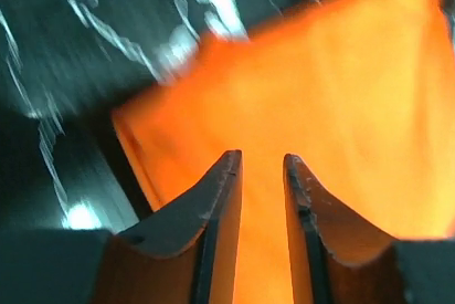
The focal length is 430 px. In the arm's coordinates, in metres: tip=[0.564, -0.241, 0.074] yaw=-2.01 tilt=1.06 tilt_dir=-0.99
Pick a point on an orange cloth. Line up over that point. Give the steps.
Orange cloth: pixel (346, 84)
Spot straight below the gripper: (183, 149)
Offset right in the image ~ 0.083 m
Offset up in the image ~ 0.030 m
Image right, in the arm's axes = (cos(yaw), sin(yaw)) = (cos(-2.01), sin(-2.01)) = (-0.425, -0.905)
Image up, in the arm's axes = (-sin(yaw), cos(yaw)) = (0.905, -0.425)
Move = offset right * image right + offset up * image up = 0.083 * (-0.425, -0.905) + 0.030 * (0.905, -0.425) = (-0.008, -0.088) m
Goal = tip + move = (0.564, -0.241) + (-0.008, -0.088) = (0.556, -0.329) m
Distance to move = sqrt((-0.008)**2 + (-0.088)**2) = 0.088 m
Already lined up (within 0.02 m)? 0.088 >= 0.02, so no
